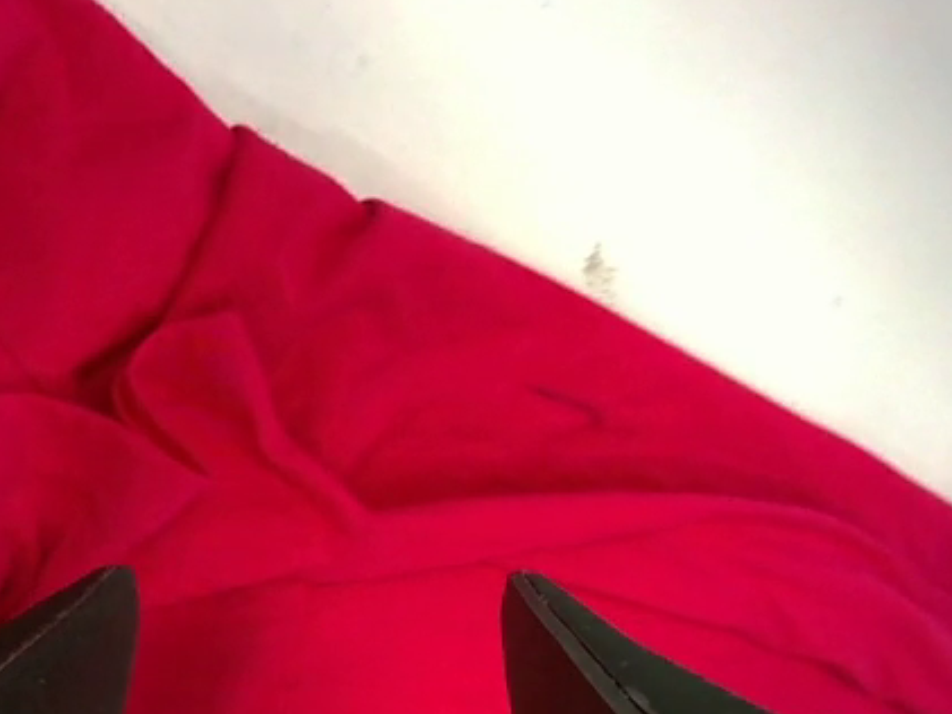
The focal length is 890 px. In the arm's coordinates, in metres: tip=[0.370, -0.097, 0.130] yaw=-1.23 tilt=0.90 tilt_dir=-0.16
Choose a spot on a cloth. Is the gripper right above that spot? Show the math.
Cloth: at (48, 328)
Where the gripper would land: (152, 518)
Error right in the image ≈ -0.022 m
Error up in the image ≈ 0.047 m
Image right, in the arm's axes = (cos(yaw), sin(yaw)) = (cos(-1.23), sin(-1.23)) = (0.334, -0.942)
Image up, in the arm's axes = (-sin(yaw), cos(yaw)) = (0.942, 0.334)
Move = error right × image right + error up × image up = -0.022 × (0.334, -0.942) + 0.047 × (0.942, 0.334) = (0.037, 0.036) m
Goal = tip + move = (0.370, -0.097) + (0.037, 0.036) = (0.407, -0.061) m
Length of the move = √(0.037² + 0.036²) = 0.052 m
Lined up (within 0.02 m)? 0.052 ≥ 0.02, so no
